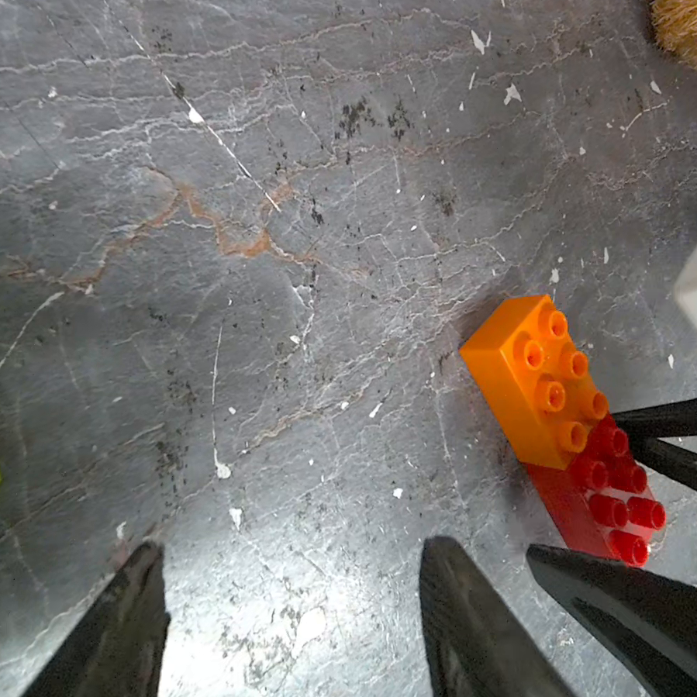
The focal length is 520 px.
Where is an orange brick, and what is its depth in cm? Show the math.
Position in the image: (528, 366)
Endpoints: (491, 409), (586, 357)
Apparent span = √((586 - 491)² + (409 - 357)²) = 108 px
Real span ≈ 3.8 cm
Depth = focal length × real span / apparent span = 520 × 3.8 / 108 = 18.3 cm
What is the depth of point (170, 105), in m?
0.15
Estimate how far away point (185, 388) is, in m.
0.14
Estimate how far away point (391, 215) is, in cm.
18.3
